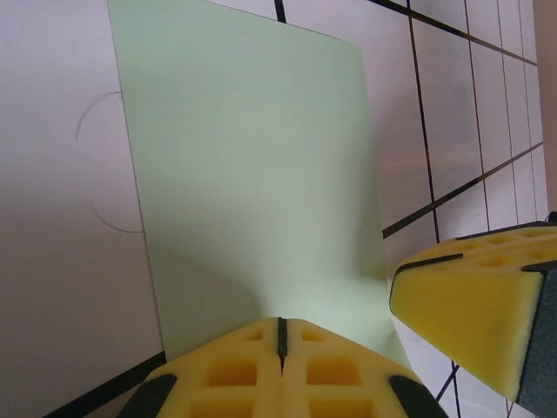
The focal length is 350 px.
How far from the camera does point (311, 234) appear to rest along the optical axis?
10.3 cm

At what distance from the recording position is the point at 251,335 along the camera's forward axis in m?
0.081

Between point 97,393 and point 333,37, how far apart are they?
11.5cm

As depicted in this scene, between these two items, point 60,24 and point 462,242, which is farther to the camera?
point 462,242

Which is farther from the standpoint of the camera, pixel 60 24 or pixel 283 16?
pixel 283 16

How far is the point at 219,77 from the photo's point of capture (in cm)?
8.1

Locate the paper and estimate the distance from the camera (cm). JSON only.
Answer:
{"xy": [252, 157], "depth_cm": 8.8}

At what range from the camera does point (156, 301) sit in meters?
0.069

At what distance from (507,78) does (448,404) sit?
0.254 m

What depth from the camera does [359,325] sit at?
0.120 meters

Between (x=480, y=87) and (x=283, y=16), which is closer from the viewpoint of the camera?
(x=283, y=16)

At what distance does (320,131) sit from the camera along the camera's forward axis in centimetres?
10.7

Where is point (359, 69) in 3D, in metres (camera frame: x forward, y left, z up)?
(0.123, -0.029, 0.051)

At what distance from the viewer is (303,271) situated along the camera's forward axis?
0.100 meters

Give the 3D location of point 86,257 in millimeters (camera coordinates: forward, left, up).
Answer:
(60, 34, -8)

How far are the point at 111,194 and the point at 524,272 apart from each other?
0.324 feet

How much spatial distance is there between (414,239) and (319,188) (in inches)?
2.72

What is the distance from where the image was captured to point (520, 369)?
0.088 meters
